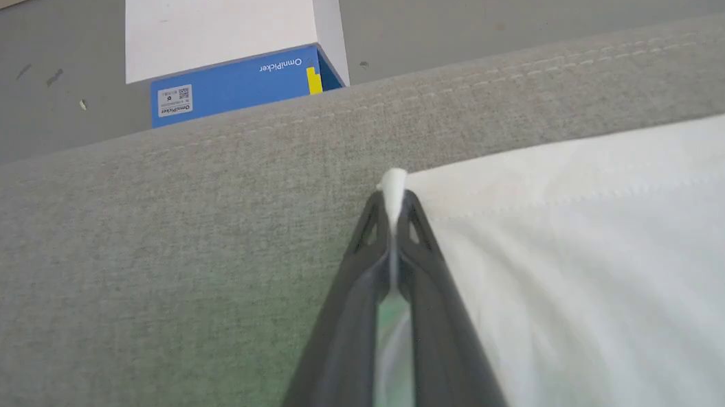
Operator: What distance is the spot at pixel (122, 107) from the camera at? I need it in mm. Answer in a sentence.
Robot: In this image, the depth of the spot at pixel (122, 107) is roughly 551mm.
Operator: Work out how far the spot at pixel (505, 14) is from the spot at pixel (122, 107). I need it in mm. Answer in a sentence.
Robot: The actual distance between the spot at pixel (505, 14) and the spot at pixel (122, 107) is close to 609mm.
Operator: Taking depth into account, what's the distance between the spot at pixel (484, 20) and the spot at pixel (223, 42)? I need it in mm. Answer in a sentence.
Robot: distance from the spot at pixel (484, 20) to the spot at pixel (223, 42) is roughly 344mm
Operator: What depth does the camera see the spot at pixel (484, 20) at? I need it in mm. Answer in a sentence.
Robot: Relative to the camera, the spot at pixel (484, 20) sits at a depth of 449mm.
